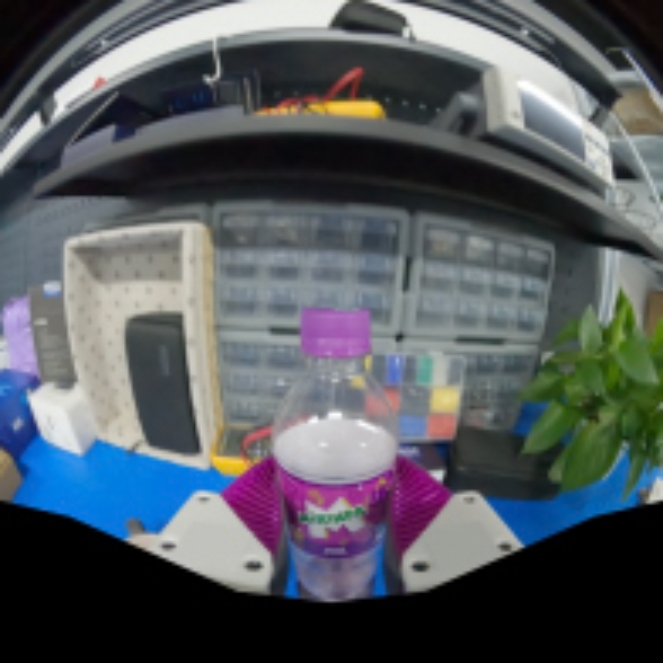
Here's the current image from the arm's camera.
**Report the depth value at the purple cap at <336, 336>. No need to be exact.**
4 inches

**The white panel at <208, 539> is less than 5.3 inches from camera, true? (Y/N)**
Y

